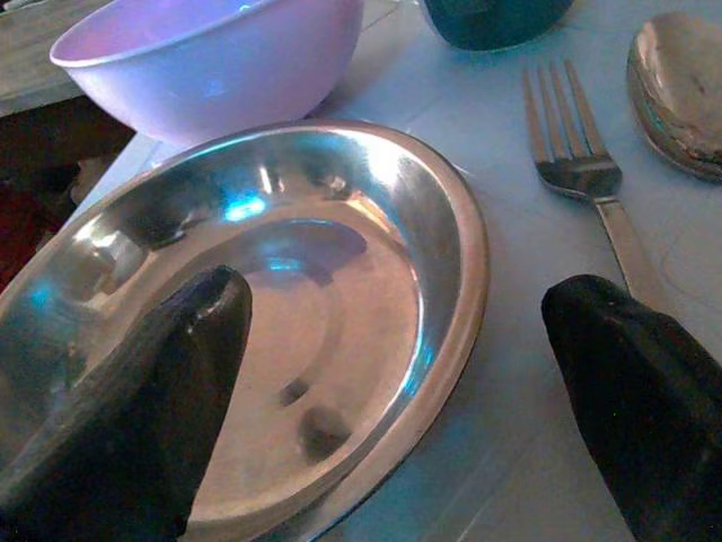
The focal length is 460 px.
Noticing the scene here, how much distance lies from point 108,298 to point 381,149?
11.9cm

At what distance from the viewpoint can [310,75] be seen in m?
0.192

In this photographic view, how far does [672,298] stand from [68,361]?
186 mm

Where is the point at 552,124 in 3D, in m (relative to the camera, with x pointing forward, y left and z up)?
(0.167, -0.069, 0.051)

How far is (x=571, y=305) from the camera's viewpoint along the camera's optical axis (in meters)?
0.085

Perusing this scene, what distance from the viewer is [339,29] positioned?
19.0cm

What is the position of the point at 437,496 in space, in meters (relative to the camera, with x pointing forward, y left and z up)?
(0.095, -0.016, -0.048)

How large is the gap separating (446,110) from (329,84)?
0.177 feet

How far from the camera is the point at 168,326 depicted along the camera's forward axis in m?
0.070

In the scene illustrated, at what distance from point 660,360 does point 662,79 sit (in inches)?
4.78

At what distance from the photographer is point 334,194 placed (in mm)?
171

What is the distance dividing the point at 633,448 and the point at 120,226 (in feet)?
0.598

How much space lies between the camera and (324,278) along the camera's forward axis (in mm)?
154

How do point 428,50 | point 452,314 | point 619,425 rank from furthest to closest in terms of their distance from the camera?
1. point 428,50
2. point 452,314
3. point 619,425

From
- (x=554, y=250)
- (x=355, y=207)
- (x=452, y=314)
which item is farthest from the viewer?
(x=355, y=207)

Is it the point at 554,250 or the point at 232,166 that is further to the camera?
the point at 232,166

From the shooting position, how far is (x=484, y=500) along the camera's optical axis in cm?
9.2

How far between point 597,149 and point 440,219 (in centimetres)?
6.5

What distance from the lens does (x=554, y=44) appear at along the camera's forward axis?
8.07 inches

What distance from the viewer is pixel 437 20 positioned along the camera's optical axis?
223 millimetres

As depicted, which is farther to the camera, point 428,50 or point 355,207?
point 428,50

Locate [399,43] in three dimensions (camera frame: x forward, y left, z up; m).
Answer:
(0.257, -0.021, 0.124)

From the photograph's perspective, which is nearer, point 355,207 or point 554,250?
point 554,250
